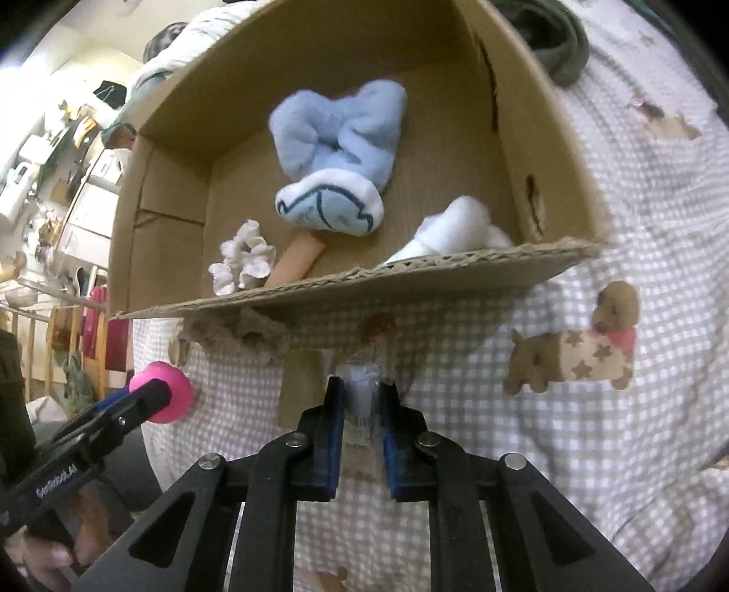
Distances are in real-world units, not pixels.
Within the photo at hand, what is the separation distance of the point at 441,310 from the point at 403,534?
0.369 feet

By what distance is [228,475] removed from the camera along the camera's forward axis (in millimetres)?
64

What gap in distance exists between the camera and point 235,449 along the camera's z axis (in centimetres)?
16.4

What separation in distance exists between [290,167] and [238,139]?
0.135 metres

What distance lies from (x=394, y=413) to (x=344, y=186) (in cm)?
10.5

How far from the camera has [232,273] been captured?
0.184m

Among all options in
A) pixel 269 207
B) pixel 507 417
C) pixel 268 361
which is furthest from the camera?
pixel 269 207

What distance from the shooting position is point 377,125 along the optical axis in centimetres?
12.8

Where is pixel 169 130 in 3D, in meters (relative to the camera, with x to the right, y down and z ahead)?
(-0.179, -0.172, 0.171)

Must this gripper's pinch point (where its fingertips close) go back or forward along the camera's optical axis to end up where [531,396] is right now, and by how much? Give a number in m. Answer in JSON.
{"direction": "back", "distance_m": 0.030}

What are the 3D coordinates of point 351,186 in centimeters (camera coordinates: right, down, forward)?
(-0.5, -6.3, 12.7)

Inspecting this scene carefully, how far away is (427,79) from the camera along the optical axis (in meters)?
0.143

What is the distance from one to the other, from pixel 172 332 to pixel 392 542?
0.281 metres

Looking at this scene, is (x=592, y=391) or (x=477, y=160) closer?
(x=592, y=391)

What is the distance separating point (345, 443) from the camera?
0.385 feet

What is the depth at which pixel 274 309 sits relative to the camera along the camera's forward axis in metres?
0.166

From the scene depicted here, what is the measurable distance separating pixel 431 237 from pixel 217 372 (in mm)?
189

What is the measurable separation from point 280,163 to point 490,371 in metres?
0.164

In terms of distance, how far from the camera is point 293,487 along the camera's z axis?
64 millimetres

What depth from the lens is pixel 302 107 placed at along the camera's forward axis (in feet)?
0.405

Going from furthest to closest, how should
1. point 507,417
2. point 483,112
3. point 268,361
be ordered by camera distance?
point 268,361 > point 483,112 > point 507,417

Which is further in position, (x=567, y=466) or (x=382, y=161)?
(x=382, y=161)

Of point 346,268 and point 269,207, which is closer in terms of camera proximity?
point 346,268

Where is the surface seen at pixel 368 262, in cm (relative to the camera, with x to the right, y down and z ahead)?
(0.4, -3.0, 16.0)

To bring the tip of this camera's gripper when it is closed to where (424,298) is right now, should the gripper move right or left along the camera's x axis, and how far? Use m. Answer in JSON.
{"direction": "right", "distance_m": 0.031}

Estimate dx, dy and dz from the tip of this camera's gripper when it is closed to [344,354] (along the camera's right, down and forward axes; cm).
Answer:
(-1.1, -1.4, 3.2)

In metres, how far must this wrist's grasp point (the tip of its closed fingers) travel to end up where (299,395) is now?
0.041
